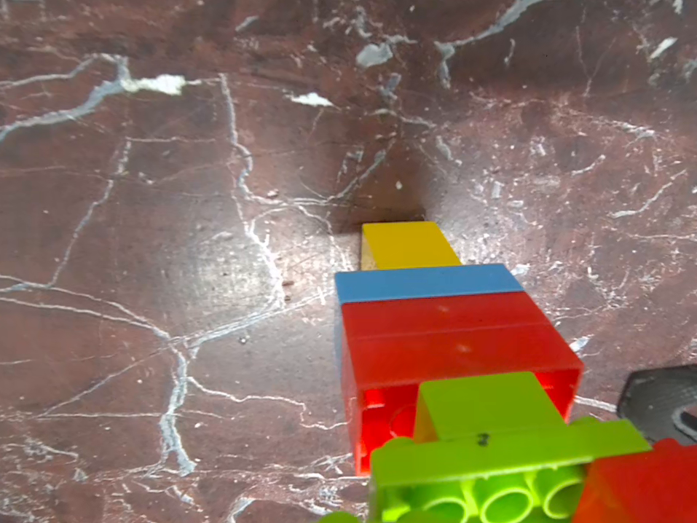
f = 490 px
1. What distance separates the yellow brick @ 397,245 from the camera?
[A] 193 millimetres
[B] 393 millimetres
A
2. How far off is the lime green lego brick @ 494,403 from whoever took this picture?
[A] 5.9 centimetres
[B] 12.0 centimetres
B
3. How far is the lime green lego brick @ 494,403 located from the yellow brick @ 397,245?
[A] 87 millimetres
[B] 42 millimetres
A
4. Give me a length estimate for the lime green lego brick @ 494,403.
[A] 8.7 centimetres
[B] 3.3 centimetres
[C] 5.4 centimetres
B
